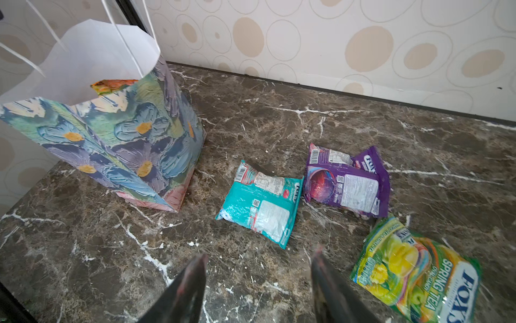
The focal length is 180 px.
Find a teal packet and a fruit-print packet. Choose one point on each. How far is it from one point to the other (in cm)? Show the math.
Teal packet: pixel (262, 199), depth: about 35.1 cm
Fruit-print packet: pixel (416, 275), depth: about 27.5 cm
Difference across the image: about 25.1 cm
Depth difference = 35.1 - 27.5 = 7.6 cm
Distance = sqrt(difference across the image^2 + depth difference^2) = sqrt(25.1^2 + 7.6^2) = 26.2 cm
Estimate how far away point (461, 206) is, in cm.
34.0
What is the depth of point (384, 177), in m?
0.340
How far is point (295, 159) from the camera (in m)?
0.434
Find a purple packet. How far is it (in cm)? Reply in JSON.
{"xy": [341, 185], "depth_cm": 34.2}
